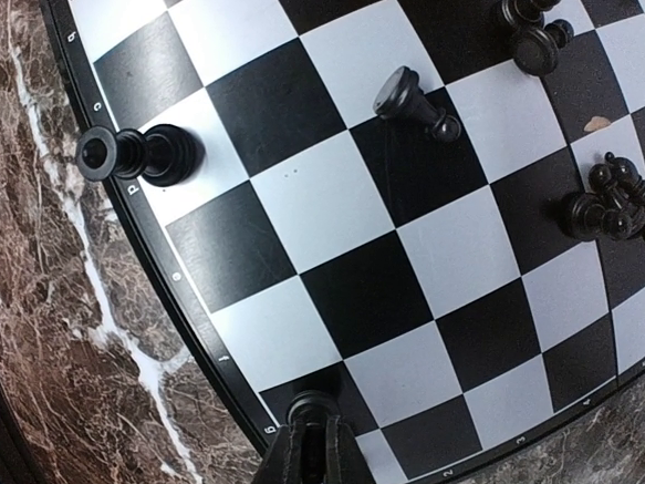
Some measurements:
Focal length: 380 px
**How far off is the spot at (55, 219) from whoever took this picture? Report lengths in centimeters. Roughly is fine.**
The depth is 13 cm.

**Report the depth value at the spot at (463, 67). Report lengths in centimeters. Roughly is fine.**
10 cm.

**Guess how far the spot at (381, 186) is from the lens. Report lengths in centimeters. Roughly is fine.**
I'd estimate 11 cm.

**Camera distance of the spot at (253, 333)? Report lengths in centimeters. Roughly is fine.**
Looks like 12 cm.

